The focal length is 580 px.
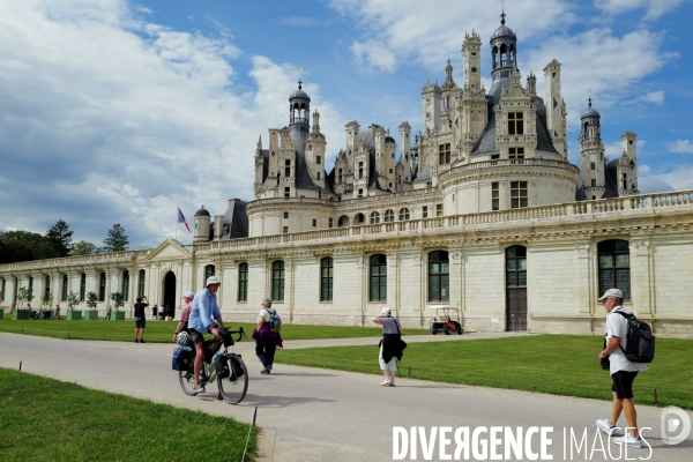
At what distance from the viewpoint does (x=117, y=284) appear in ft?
212

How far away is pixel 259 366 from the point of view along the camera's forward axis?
16.7 meters

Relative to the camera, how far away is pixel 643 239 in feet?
96.0

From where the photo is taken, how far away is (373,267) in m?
41.5

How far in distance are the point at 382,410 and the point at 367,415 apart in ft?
1.64

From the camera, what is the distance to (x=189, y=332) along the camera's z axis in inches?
447

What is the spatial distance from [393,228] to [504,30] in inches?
1239

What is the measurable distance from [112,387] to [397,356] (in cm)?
617

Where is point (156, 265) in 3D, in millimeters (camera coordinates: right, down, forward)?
(-19685, 3530, 60000)

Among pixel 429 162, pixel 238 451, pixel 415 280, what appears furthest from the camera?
pixel 429 162

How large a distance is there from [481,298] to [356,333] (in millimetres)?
8431

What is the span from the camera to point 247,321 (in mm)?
49562

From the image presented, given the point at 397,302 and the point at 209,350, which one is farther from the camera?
the point at 397,302

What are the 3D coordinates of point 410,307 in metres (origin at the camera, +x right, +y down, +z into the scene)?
(4.27, 5.11, 38.53)

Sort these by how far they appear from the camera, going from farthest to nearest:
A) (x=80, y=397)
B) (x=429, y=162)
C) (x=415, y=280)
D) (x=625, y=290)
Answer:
(x=429, y=162), (x=415, y=280), (x=625, y=290), (x=80, y=397)

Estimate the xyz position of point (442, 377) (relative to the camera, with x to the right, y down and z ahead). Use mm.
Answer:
(2321, 3516, 13938)

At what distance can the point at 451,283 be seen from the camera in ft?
120

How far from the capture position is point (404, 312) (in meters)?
38.8

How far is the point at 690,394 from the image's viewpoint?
448 inches

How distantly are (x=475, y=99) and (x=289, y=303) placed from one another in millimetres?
24533

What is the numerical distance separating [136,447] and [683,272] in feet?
93.3

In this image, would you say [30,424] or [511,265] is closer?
[30,424]

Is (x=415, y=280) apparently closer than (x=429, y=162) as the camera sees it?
Yes
